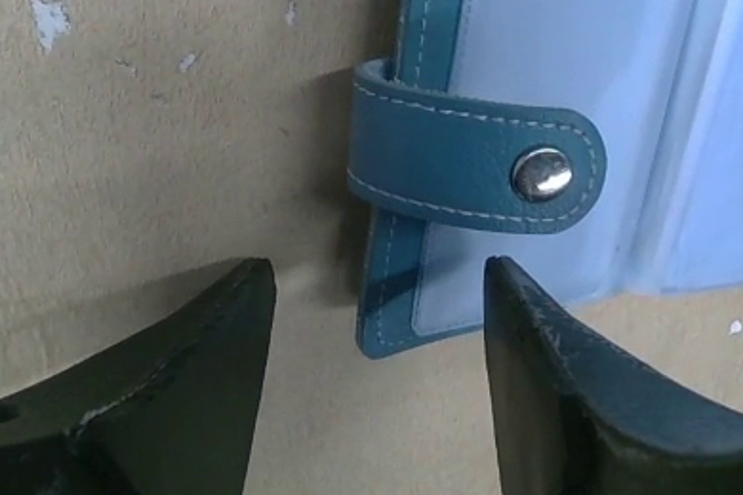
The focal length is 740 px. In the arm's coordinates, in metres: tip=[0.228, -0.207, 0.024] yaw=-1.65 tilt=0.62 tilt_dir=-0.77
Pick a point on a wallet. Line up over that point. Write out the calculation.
Wallet: pixel (625, 99)
Where the gripper would land: (376, 273)
Offset right in the picture ≈ 0.060 m
Offset up in the picture ≈ 0.029 m
Picture right, in the arm's axes = (cos(yaw), sin(yaw)) = (cos(-1.65), sin(-1.65)) = (-0.079, -0.997)
Picture up, in the arm's axes = (-sin(yaw), cos(yaw)) = (0.997, -0.079)
Move = offset right · picture right + offset up · picture up = 0.060 · (-0.079, -0.997) + 0.029 · (0.997, -0.079) = (0.024, -0.062) m
Goal = tip + move = (0.228, -0.207) + (0.024, -0.062) = (0.252, -0.269) m
Length of the move = √(0.024² + (-0.062)²) = 0.066 m
Lined up already (within 0.02 m)? 0.066 ≥ 0.02, so no
